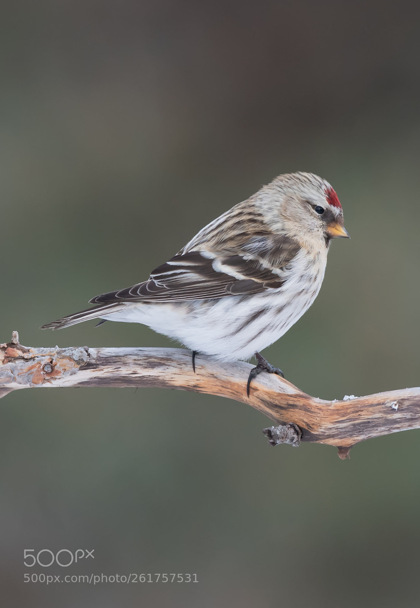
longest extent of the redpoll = 11.8 cm
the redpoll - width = 6.0 cm
